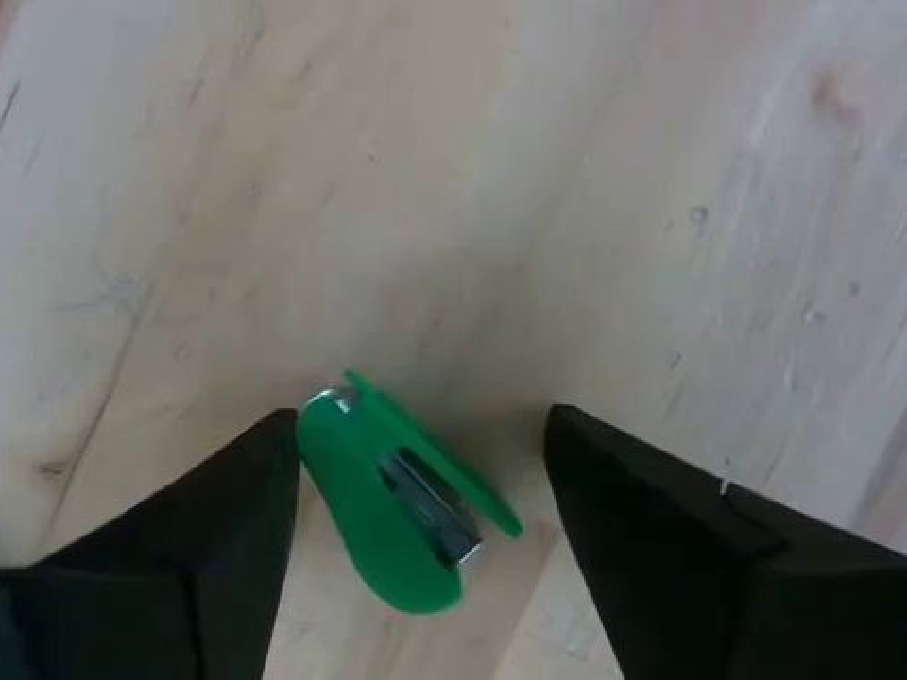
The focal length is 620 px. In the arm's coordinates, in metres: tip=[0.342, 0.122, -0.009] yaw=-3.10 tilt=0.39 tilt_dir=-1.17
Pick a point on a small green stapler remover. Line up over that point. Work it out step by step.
Small green stapler remover: at (399, 495)
Spot straight below the gripper: (440, 443)
Gap right in the picture ≈ -0.005 m
Gap up in the picture ≈ -0.007 m
Picture right, in the arm's axes = (cos(yaw), sin(yaw)) = (cos(-3.10), sin(-3.10)) = (-0.999, -0.042)
Picture up, in the arm's axes = (-sin(yaw), cos(yaw)) = (0.042, -0.999)
Move = gap right × picture right + gap up × picture up = -0.005 × (-0.999, -0.042) + (-0.007) × (0.042, -0.999) = (0.005, 0.007) m
New position = tip + move = (0.342, 0.122) + (0.005, 0.007) = (0.347, 0.129) m
Distance to move = √(0.005² + 0.007²) = 0.009 m
Lined up to begin with (within 0.02 m)? 0.009 < 0.02, so yes
